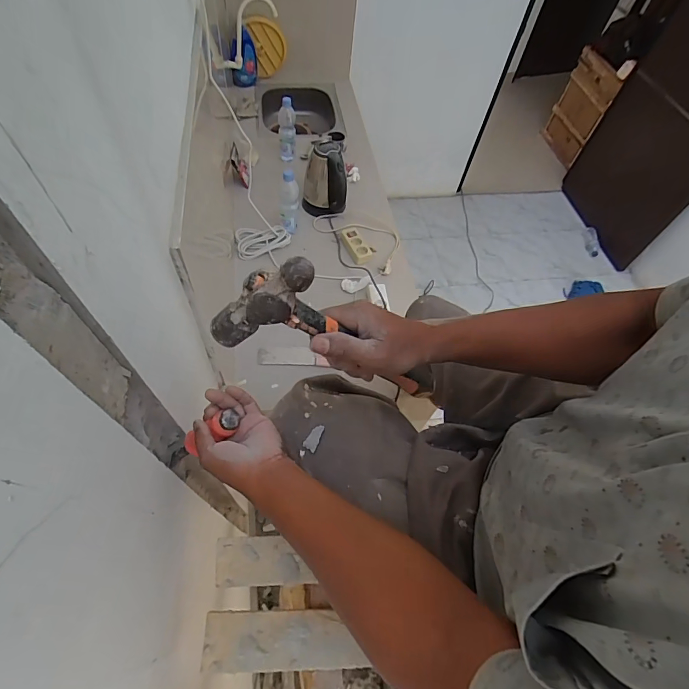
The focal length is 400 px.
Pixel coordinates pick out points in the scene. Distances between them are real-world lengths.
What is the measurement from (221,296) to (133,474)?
938 millimetres

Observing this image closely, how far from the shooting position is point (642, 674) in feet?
0.54

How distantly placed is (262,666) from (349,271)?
3.528 feet

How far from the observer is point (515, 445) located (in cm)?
37.0

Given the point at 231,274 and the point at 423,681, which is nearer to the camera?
the point at 423,681

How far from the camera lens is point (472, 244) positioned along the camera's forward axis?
2.55 meters

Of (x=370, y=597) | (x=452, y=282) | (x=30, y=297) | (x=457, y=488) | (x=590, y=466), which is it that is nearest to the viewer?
(x=30, y=297)

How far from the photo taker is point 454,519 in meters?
0.42

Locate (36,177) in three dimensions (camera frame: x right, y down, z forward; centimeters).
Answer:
(-19.8, -10.8, 24.4)

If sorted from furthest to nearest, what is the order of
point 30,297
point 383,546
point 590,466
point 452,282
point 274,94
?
point 452,282
point 274,94
point 383,546
point 590,466
point 30,297

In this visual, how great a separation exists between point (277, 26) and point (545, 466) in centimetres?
200.9

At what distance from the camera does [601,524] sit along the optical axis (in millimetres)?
236

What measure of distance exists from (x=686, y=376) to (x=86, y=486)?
397mm

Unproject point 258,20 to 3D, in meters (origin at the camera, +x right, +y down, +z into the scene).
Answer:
(-0.358, -1.337, 1.590)

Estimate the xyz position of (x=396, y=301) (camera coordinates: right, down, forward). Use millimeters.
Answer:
(288, -251, 2295)

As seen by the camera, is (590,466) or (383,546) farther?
(383,546)

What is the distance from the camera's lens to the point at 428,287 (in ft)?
7.89

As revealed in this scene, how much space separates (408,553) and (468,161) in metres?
2.76

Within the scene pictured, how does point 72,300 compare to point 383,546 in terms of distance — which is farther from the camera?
point 383,546

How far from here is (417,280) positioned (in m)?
2.40

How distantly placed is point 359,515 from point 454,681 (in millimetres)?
144

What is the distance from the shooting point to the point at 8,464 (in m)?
0.21

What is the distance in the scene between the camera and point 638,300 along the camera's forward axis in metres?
0.40
